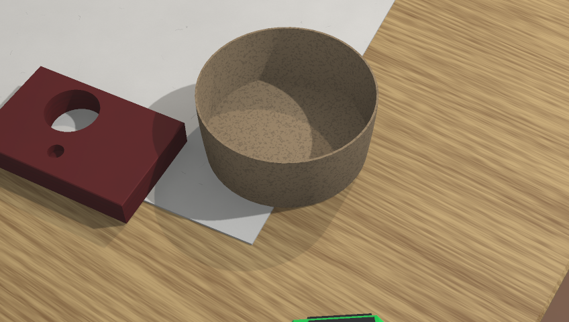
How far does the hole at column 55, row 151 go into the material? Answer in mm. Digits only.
5
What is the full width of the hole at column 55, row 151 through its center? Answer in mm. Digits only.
10
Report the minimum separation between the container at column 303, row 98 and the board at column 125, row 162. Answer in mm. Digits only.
9
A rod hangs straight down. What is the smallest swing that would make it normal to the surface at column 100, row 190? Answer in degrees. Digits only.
0
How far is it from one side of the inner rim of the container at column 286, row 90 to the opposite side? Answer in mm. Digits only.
98
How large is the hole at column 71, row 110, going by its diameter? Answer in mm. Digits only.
33
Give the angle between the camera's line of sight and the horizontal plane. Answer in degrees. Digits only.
52
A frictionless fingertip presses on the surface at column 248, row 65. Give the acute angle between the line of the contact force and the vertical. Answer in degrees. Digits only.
86
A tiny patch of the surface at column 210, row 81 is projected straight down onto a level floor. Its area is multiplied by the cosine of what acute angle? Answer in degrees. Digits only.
87
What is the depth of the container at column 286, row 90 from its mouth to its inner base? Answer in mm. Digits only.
38
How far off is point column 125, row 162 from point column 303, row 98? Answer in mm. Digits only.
115
